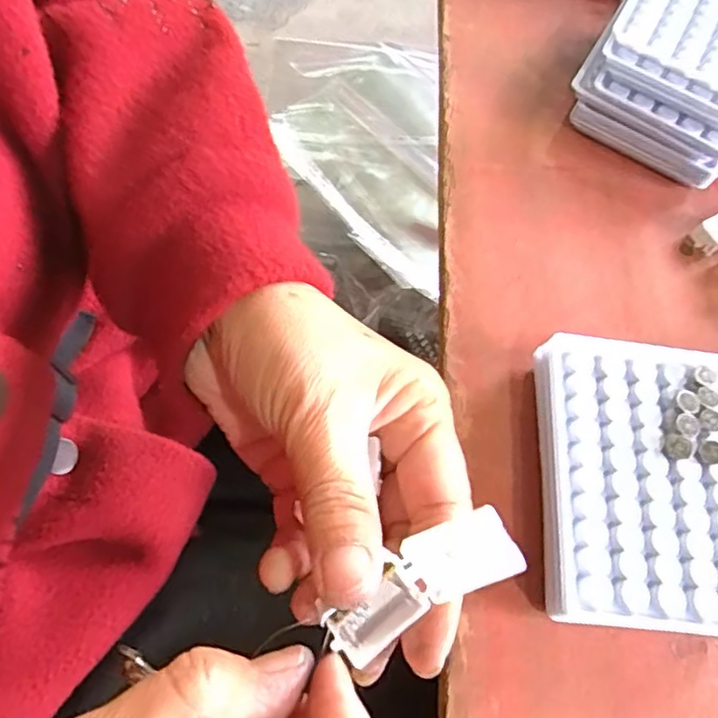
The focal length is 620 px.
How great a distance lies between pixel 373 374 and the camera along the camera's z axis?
19.8 centimetres

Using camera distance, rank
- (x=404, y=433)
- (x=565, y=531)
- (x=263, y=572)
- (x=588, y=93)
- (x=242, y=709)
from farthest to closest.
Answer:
(x=588, y=93), (x=565, y=531), (x=404, y=433), (x=263, y=572), (x=242, y=709)

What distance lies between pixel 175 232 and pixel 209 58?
77mm

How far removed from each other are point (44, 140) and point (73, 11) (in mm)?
49

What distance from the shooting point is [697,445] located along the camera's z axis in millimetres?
292

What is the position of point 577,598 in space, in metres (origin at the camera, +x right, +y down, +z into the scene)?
(0.090, 0.099, 0.262)

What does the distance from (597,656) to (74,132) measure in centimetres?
29.9

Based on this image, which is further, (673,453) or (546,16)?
(546,16)

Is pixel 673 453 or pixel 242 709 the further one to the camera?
pixel 673 453

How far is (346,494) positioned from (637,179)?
32.0cm

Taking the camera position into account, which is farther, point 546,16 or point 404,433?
point 546,16

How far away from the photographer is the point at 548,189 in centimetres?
37.8

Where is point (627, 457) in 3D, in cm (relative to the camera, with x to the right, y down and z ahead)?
(12.3, 4.5, 28.9)

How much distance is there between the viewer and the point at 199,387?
0.22 m

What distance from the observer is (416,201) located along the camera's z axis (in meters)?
0.80

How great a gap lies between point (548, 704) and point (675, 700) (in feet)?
0.19

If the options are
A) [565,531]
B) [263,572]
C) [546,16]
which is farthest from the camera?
[546,16]

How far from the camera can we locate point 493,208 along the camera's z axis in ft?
1.19

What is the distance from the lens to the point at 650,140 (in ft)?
1.25

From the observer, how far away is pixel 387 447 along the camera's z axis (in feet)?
0.67

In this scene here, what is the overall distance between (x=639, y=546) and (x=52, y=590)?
0.904ft

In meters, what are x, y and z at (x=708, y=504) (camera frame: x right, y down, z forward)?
(0.157, 0.065, 0.286)

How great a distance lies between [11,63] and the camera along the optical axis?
0.639ft
